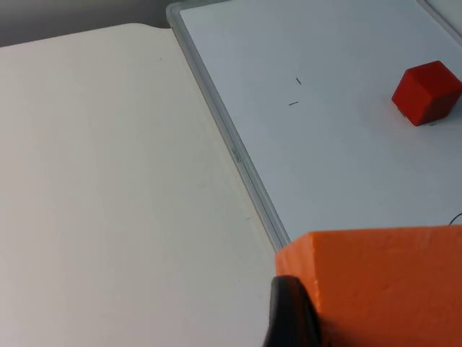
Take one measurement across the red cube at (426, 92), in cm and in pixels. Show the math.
Actual size ≈ 7.6 cm
Endpoints: (405, 71), (447, 114)
Size in pixels = √((447 − 405)² + (114 − 71)²) = 60 px
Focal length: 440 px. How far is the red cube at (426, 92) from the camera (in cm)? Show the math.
Distance = focal length × actual size ÷ size in pixels = 440 × 7.6 ÷ 60 = 55.7 cm
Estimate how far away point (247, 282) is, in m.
0.43
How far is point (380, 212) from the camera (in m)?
0.47
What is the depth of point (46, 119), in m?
0.54
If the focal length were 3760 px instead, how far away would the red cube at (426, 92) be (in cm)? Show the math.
Distance = focal length × actual size ÷ size in pixels = 3760 × 7.6 ÷ 60 = 476.3 cm
